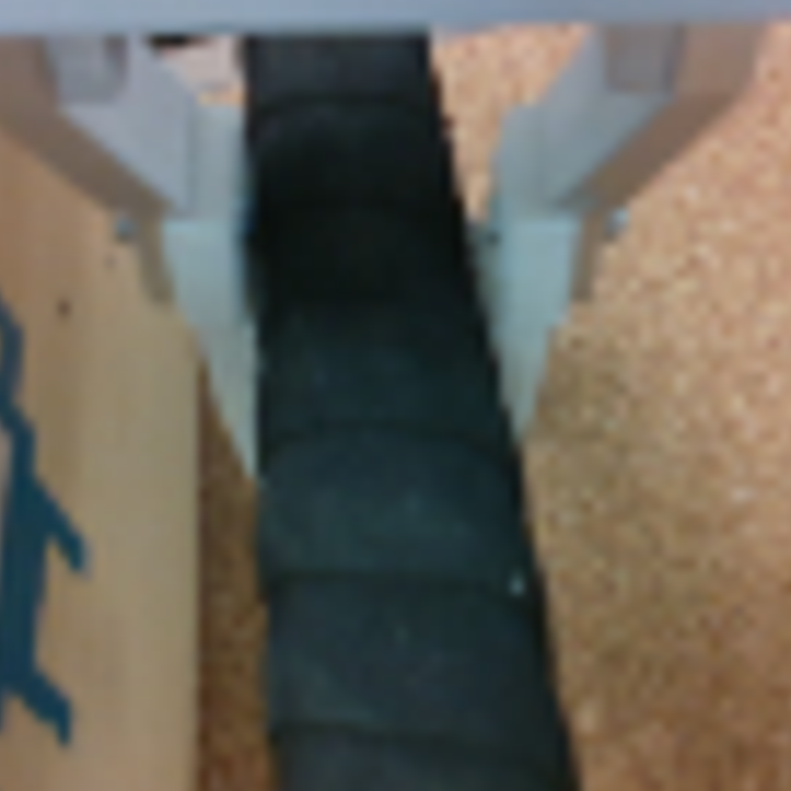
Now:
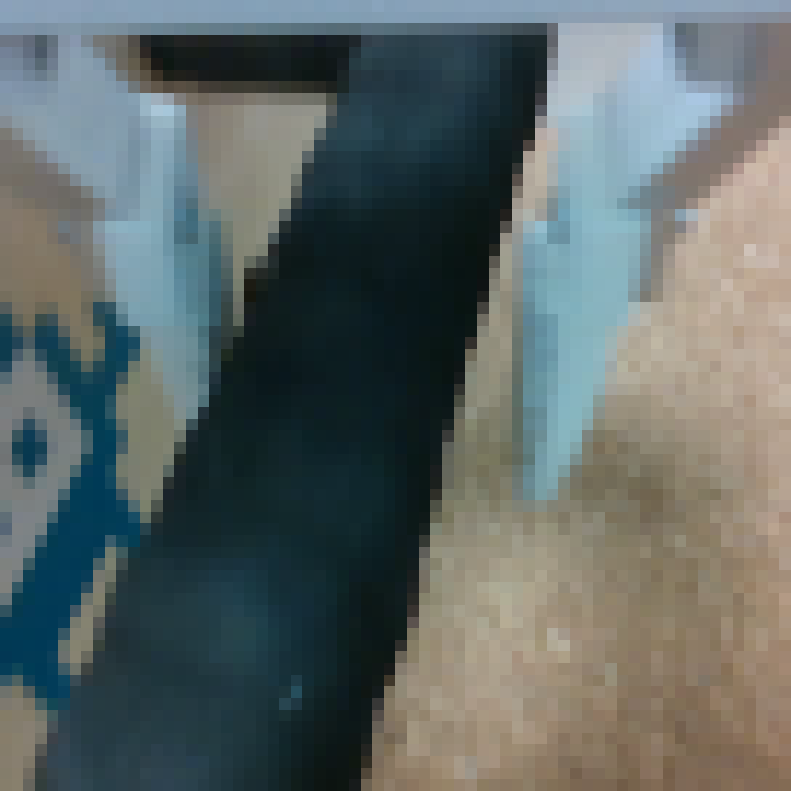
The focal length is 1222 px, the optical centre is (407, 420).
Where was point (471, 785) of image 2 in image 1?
out of view
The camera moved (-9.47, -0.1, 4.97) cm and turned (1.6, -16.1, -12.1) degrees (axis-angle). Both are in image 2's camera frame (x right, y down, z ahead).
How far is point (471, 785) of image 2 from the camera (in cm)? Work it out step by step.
Same point in image 1: out of view, so can't triangulate
Estimated depth ≈ 26.7 cm
